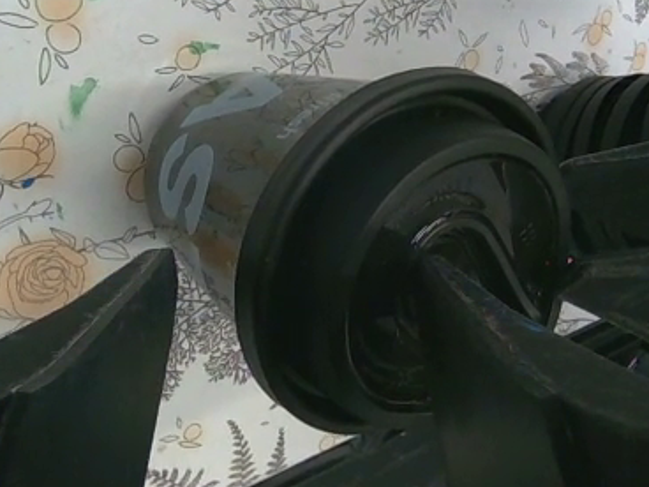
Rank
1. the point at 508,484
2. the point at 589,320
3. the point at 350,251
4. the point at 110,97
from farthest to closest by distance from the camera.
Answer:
1. the point at 589,320
2. the point at 110,97
3. the point at 350,251
4. the point at 508,484

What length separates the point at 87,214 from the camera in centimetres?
21.0

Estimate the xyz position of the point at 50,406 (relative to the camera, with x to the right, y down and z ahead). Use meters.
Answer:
(-0.031, 0.018, 0.078)

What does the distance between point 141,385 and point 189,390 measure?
140mm

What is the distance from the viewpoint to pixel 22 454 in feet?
0.23

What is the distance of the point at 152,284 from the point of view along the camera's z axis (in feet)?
0.42

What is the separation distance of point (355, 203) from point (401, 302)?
2.5 cm

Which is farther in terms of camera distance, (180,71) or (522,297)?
(180,71)

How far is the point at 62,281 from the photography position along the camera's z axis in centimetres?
21.3

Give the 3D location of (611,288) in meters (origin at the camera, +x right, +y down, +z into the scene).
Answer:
(0.066, 0.010, 0.162)

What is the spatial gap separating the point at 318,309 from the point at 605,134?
19.9 cm

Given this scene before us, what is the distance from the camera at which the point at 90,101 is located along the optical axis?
0.20m

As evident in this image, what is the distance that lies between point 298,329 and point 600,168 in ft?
0.30

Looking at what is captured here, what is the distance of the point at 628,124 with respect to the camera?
0.918 feet

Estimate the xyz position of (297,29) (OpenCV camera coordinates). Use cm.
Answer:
(-0.9, -7.4, 23.4)

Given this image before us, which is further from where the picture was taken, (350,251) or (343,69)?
(343,69)

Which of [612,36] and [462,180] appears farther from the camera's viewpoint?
[612,36]

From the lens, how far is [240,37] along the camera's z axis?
0.728 ft

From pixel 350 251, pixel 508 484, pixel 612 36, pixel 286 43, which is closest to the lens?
pixel 508 484

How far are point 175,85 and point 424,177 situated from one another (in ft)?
0.36

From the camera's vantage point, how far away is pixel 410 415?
6.23 inches

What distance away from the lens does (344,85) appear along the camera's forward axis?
15.5cm

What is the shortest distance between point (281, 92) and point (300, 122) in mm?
30
